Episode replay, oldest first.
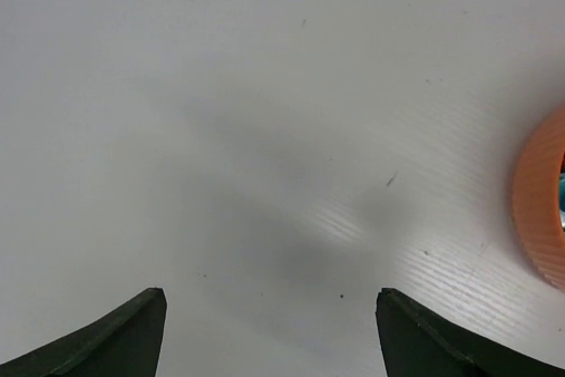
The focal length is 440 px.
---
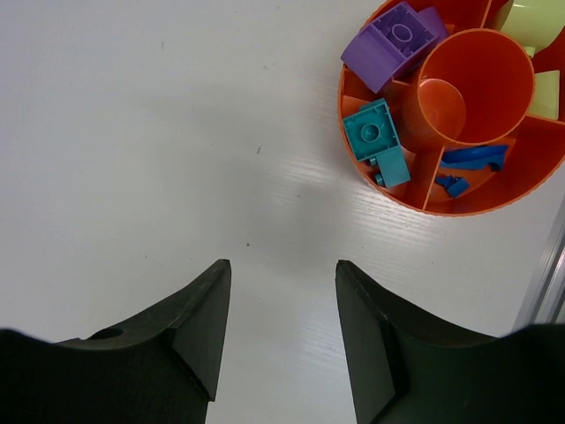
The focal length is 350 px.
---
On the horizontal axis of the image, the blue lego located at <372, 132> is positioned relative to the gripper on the right.
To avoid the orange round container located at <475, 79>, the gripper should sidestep left.
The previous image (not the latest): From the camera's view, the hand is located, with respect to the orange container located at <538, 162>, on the left.
